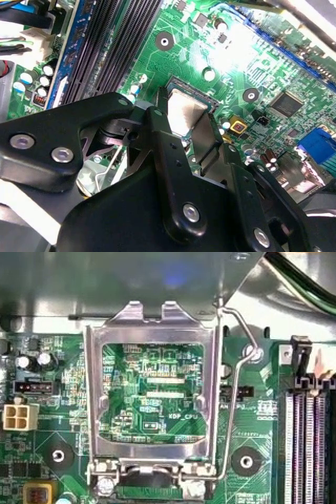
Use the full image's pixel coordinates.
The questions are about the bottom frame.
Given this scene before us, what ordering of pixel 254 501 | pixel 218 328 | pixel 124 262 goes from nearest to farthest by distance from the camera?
pixel 124 262 → pixel 218 328 → pixel 254 501

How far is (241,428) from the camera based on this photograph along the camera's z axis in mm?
170

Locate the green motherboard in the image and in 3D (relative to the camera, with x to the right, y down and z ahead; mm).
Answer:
(263, 501), at (38, 50, 169)

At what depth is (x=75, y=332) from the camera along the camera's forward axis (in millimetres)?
175

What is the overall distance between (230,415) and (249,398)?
1.5cm

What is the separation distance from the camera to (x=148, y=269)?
0.381 feet

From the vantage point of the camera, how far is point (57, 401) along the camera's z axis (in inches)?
6.58

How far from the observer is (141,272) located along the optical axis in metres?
0.118

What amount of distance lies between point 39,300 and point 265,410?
0.324ft

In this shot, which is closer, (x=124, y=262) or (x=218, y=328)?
(x=124, y=262)

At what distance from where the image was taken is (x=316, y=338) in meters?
0.182

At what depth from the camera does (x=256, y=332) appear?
7.19 inches

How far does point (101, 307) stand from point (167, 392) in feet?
0.141

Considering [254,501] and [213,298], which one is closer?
[213,298]

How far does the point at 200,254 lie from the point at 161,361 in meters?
0.071

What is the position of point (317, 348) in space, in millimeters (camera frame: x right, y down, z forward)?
(55, -11, 159)

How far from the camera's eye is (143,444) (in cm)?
16.5

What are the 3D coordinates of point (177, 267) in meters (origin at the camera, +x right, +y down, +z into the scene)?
(0.003, -0.030, 0.114)
